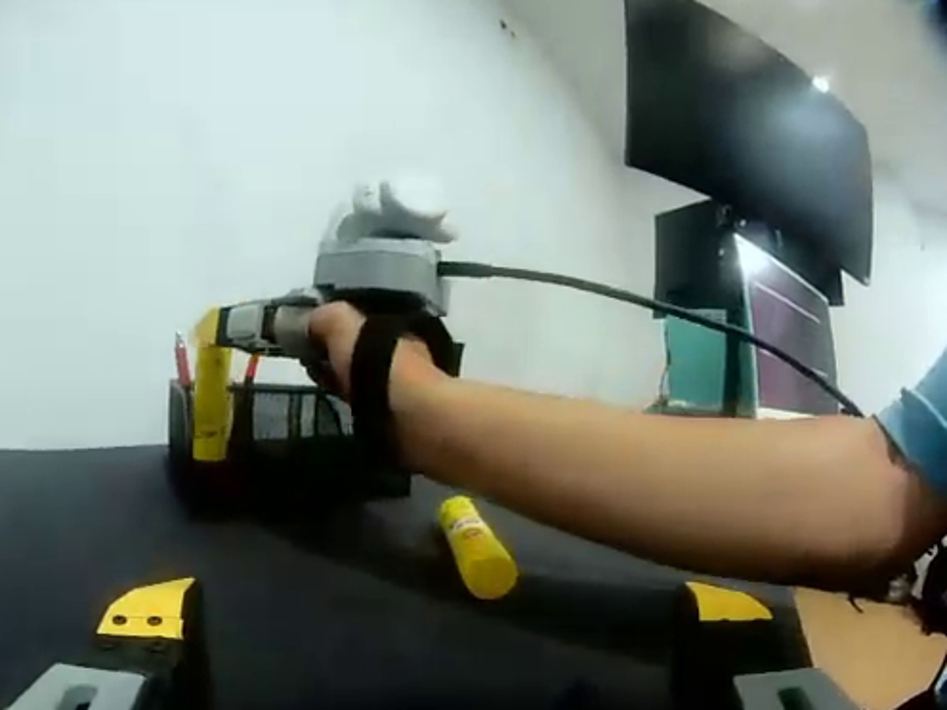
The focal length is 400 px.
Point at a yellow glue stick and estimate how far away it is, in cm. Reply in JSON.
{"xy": [485, 562], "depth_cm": 20.4}
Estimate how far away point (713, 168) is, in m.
0.365
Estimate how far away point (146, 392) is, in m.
0.459
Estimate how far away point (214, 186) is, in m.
0.482
